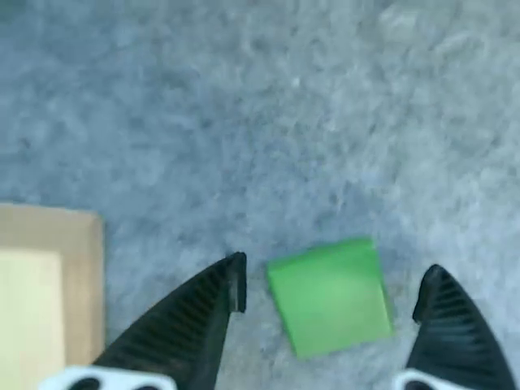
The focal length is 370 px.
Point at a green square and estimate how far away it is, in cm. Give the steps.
Position in the image: (327, 288)
Opposite edges: (279, 311), (383, 284)
Span in the image = √((383 - 279)² + (311 - 284)²) = 107 px
Physical span ≈ 3.5 cm
Depth = focal length × physical span / span in the image = 370 × 3.5 / 107 = 12.1 cm
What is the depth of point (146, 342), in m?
0.08
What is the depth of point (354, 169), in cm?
11.7
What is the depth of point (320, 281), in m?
0.12
